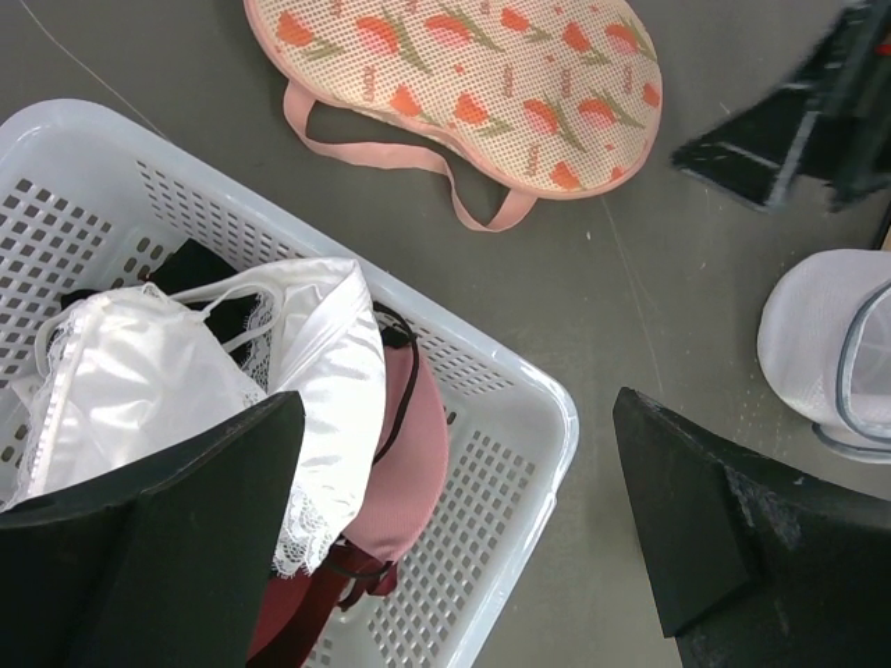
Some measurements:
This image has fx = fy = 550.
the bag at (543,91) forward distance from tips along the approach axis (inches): 12
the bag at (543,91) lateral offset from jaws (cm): 6 right
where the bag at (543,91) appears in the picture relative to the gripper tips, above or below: above
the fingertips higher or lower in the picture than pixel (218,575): higher
